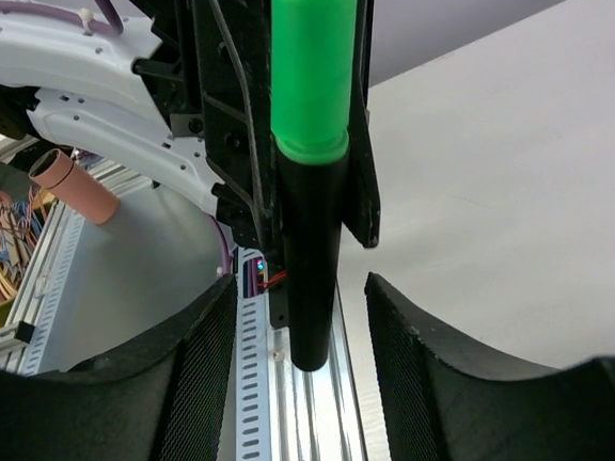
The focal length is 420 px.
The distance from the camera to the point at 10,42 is 30.1 centimetres.
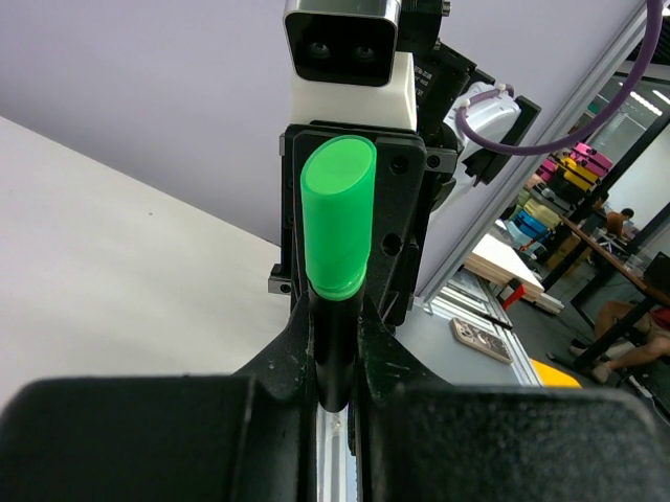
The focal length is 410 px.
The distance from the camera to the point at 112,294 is 50.8 centimetres.
